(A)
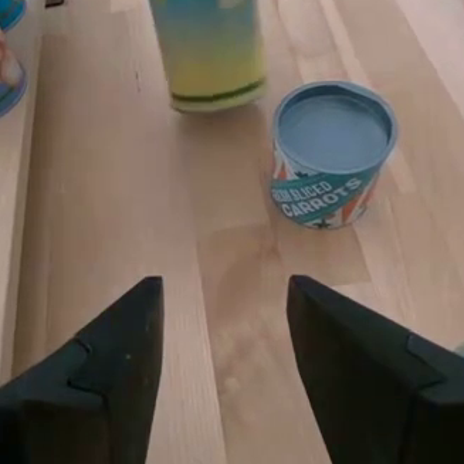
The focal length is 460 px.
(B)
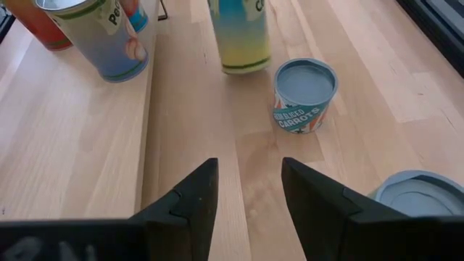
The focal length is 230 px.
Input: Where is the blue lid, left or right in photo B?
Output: Right
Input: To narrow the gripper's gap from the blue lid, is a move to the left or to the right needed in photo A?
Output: Right
